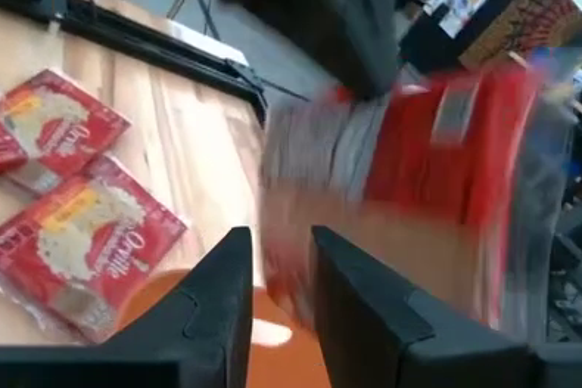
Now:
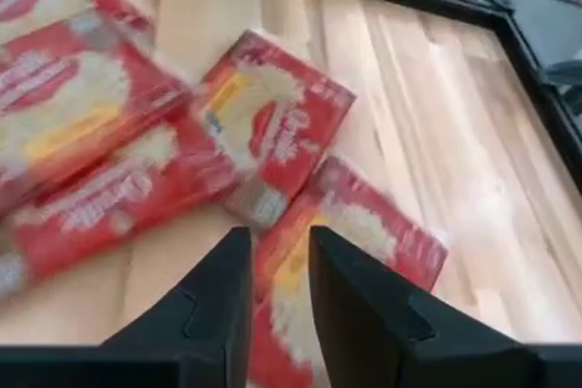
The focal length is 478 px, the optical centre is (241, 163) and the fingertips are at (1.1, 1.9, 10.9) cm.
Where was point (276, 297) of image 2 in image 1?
[41, 234]
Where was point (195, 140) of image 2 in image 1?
out of view
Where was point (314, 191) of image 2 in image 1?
[85, 174]
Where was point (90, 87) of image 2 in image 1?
out of view
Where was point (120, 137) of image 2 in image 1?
out of view
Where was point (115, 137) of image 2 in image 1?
out of view
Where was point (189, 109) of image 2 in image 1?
out of view
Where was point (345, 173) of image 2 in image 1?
[113, 167]
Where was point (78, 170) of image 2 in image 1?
out of view
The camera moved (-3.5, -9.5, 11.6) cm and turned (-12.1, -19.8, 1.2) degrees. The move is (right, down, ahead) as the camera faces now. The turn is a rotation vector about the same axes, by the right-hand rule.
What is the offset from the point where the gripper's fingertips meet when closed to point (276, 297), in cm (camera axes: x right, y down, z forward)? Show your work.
Match in image 1: (41, 234)
Lens distortion: small
Without the rotation = (41, 234) rotated by (12.1, 19.8, -1.2) degrees = (219, 132)
Disparity in y = 132 − 297 = -165 px
Pixels from centre = 132 − 163 = -31 px
Depth = (focal length × move down − pixels from centre × move ahead) ÷ disparity = (478 × (-9.5) − (-31) × 11.6) ÷ (-165) = (-4541 − (-359.6)) ÷ (-165) = -4181.4 ÷ (-165) = 25.3 cm
Right of the camera = (x − centre x) × depth ÷ focal length = (276 − 241) × 25.3 ÷ 478 = 1.9 cm
Down from the camera = (y − centre y) × depth ÷ focal length = (297 − 163) × 25.3 ÷ 478 = 7.1 cm
Offset = (right, down, depth) − fingertips = (1.9, 7.1, 25.3) − (1.1, 1.9, 10.9) = (0.8, 5.2, 14.4) cm
Between the fingers? no
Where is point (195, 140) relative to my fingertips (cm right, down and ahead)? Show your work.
Match in image 1: out of view, so can't triangulate
Depth ≈ 29.4 cm
Right of the camera = (x − centre x) × depth ÷ focal length = (195 − 241) × 29.4 ÷ 478 = -2.8 cm
Down from the camera = (y − centre y) × depth ÷ focal length = (140 − 163) × 29.4 ÷ 478 = -1.4 cm
Offset = (right, down, depth) − fingertips = (-2.8, -1.4, 29.4) − (1.1, 1.9, 10.9) = (-3.9, -3.3, 18.5) cm
Between the fingers? no
